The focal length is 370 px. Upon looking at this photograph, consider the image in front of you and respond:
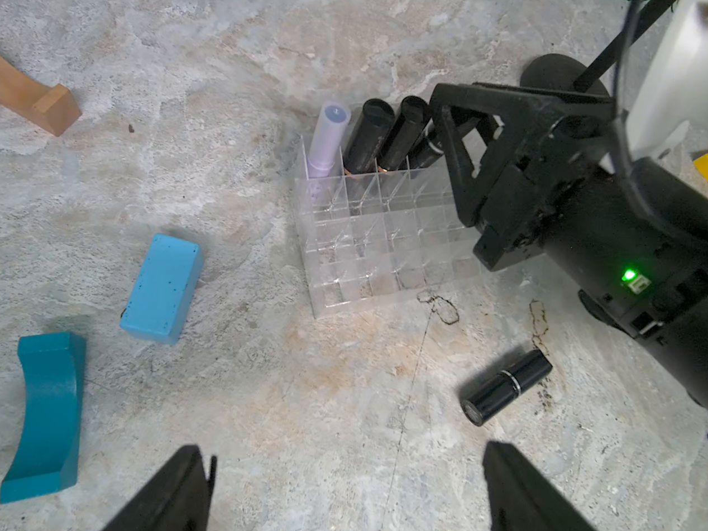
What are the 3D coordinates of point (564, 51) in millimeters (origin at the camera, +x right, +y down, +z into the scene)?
(262, -251, 463)

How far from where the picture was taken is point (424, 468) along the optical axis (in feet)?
0.858

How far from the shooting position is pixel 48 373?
0.670 feet

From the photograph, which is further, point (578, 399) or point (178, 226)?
point (578, 399)

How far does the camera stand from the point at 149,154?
0.276 m

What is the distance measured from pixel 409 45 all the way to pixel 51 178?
0.342m

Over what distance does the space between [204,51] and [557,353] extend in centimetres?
38.6

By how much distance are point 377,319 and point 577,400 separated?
6.94 inches

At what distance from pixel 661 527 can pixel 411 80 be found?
41.0cm

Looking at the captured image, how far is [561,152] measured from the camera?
0.503 feet

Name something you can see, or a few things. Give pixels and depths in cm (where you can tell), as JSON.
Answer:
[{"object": "clear organizer", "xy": [373, 251]}, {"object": "tan wooden block", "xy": [9, 83], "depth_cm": 25.0}, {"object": "pale lavender tube", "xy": [327, 140], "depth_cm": 24.6}, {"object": "teal curved block", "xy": [46, 418], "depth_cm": 20.3}, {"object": "light blue block", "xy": [162, 288], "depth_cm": 22.3}]

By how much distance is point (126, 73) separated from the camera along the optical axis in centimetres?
29.1

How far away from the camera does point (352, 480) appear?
0.809 ft

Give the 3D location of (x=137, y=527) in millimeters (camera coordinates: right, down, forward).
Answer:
(-38, 43, 67)

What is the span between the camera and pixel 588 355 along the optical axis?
0.328 m

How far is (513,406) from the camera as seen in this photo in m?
0.294

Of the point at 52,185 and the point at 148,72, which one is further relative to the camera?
the point at 148,72
